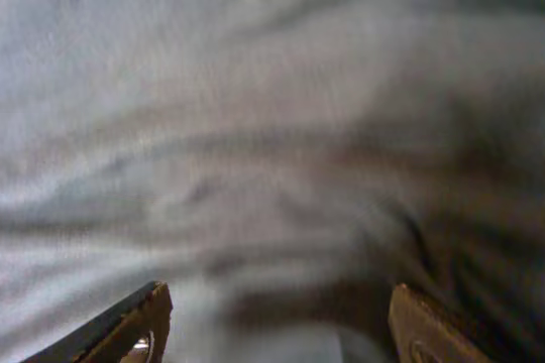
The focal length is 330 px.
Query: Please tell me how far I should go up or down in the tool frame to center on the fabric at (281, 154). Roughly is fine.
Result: About 0.03 metres up.
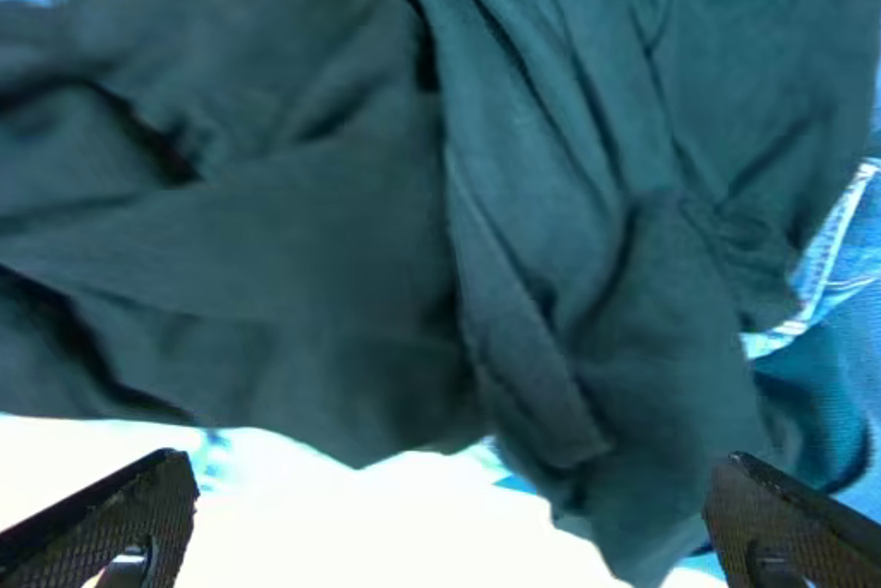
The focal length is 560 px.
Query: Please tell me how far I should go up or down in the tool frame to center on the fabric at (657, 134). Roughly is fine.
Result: About 0.04 metres up.
